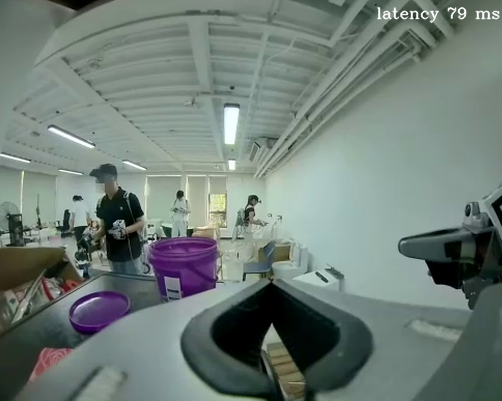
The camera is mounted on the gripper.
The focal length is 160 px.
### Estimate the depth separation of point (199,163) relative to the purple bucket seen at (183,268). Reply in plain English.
How much farther point (199,163) is than the purple bucket seen at (183,268) from the camera: 4.19 m.

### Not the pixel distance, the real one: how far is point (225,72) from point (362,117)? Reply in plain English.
Point (225,72) and point (362,117) sit about 1.57 m from each other.

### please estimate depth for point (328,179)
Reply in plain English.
The distance from the camera to point (328,179) is 1.95 m.

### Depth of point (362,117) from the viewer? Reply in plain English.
The camera sees point (362,117) at a depth of 1.27 m.

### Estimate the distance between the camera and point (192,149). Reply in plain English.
Seen from the camera, point (192,149) lies at a depth of 3.95 m.

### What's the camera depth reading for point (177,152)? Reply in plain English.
The depth at point (177,152) is 4.15 m.

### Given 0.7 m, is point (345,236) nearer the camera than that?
No

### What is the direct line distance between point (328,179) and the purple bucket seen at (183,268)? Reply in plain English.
The distance separating point (328,179) and the purple bucket seen at (183,268) is roughly 2.09 m.

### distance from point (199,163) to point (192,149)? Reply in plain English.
The vector from point (199,163) to point (192,149) has a length of 0.58 m.

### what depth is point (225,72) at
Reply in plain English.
The distance from the camera to point (225,72) is 1.49 m.

